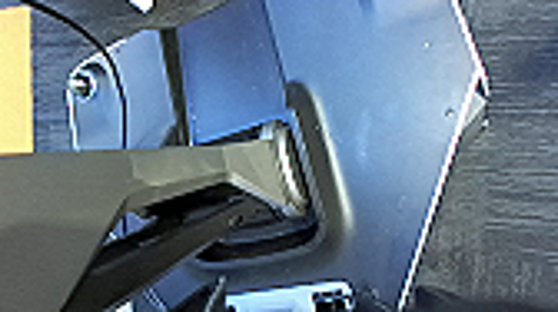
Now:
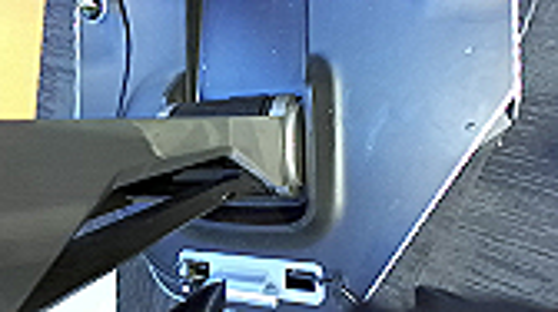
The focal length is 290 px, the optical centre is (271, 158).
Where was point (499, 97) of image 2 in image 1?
[467, 81]
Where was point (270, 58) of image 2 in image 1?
[252, 94]
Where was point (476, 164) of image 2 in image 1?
[471, 152]
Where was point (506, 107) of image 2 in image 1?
[476, 87]
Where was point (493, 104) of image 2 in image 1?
[463, 88]
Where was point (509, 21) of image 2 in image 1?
[454, 15]
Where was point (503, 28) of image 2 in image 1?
[450, 21]
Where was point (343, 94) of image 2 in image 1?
[326, 110]
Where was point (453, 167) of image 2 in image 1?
[445, 155]
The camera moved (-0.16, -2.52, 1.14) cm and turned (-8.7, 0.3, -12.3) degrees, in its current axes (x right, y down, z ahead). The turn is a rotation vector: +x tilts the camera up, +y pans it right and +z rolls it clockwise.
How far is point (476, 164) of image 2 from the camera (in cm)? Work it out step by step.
Match in image 1: (471, 152)
Lens distortion: small
Without the rotation = (471, 152) rotated by (8.7, -0.3, 12.3) degrees = (471, 151)
Parallax in y = 151 − 164 = -13 px
Pixels from centre = 151 − 158 = -7 px
Depth = (focal length × move down − pixels from centre × move ahead) / parallax = (290 × (-2.52) − (-7) × 1.14) / (-13) = (-730.8 − (-7.98)) / (-13) = -722.82 / (-13) = 55.6 cm
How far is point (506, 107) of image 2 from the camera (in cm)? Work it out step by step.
Match in image 1: (476, 87)
Lens distortion: small
Without the rotation = (476, 87) rotated by (8.7, -0.3, 12.3) degrees = (497, 87)
Parallax in y = 87 − 107 = -20 px
Pixels from centre = 87 − 158 = -71 px
Depth = (focal length × move down − pixels from centre × move ahead) / parallax = (290 × (-2.52) − (-71) × 1.14) / (-20) = (-730.8 − (-80.94)) / (-20) = -649.86 / (-20) = 32.5 cm
